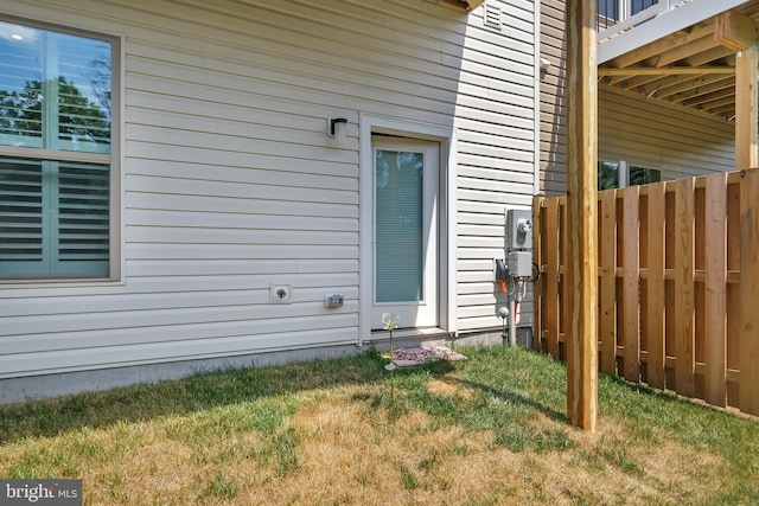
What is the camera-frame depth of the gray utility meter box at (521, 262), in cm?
482.0
